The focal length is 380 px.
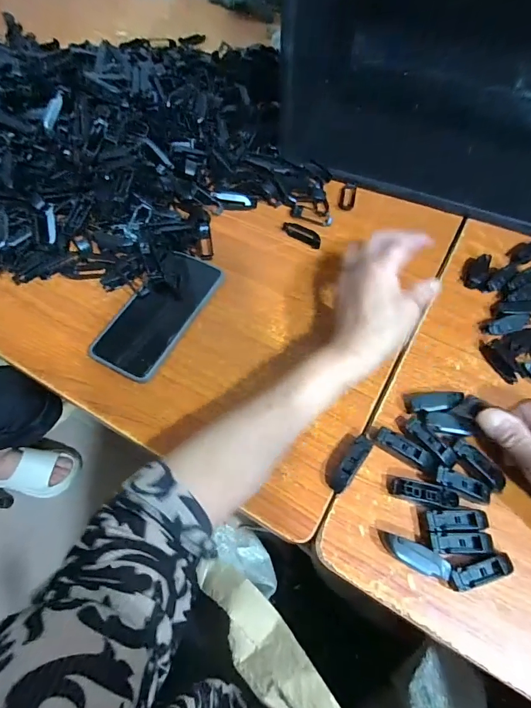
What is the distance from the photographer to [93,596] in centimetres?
19.6

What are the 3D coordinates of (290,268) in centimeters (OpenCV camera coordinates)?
(3.2, -10.7, 47.4)

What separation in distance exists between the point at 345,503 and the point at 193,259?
0.312 meters

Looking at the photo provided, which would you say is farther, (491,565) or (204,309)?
(204,309)

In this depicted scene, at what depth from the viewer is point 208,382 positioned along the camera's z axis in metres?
0.395

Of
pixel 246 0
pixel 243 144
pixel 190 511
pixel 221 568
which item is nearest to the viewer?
pixel 190 511

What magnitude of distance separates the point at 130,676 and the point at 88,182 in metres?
0.496

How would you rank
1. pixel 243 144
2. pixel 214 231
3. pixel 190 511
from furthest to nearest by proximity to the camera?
pixel 243 144 > pixel 214 231 > pixel 190 511

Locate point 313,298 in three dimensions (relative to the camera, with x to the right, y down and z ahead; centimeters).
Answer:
(5.7, -6.5, 44.6)

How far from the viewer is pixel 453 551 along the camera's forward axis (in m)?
0.310

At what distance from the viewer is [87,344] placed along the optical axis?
1.362 ft

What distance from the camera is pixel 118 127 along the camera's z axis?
460mm

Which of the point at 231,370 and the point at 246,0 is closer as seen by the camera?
the point at 231,370

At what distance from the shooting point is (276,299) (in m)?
0.450

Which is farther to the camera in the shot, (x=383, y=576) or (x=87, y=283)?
(x=87, y=283)

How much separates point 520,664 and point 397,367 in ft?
0.843

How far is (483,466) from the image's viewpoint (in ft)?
1.135

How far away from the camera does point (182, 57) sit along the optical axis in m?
0.610

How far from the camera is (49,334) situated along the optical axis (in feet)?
1.395

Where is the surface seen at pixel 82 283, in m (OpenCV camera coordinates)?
(-0.222, -0.085, 0.461)

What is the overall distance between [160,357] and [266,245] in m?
0.205

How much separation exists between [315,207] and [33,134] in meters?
0.367

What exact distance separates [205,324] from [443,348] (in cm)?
26.5
